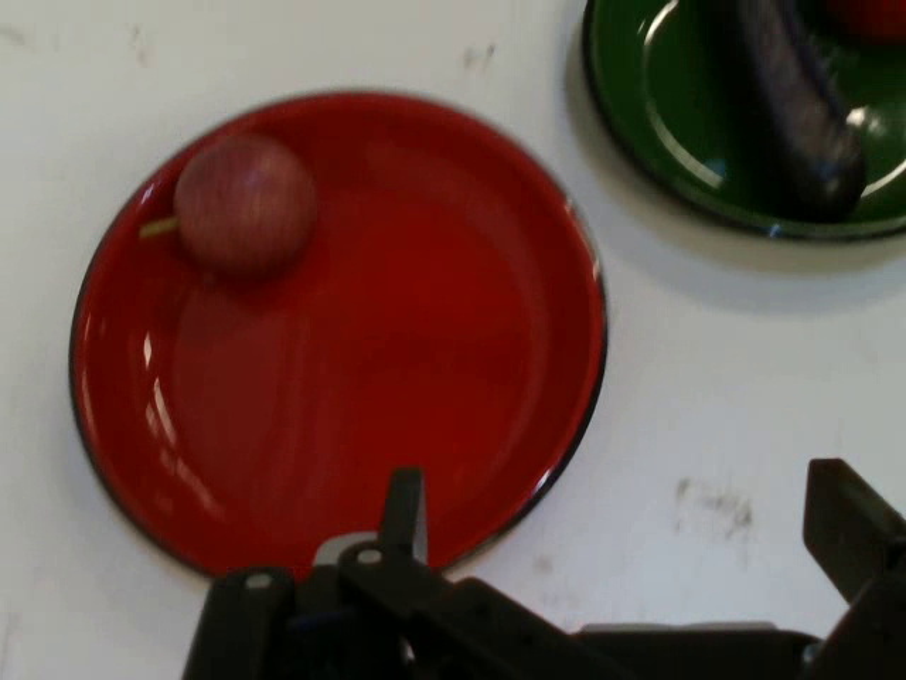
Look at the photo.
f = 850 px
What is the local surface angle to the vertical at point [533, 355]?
Around 67 deg
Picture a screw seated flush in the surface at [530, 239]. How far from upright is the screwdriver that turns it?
Around 47 deg
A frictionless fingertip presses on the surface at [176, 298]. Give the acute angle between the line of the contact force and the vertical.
Around 25 deg
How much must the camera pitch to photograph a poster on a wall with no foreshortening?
Around 69 deg
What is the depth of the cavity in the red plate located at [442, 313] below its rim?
Around 3cm
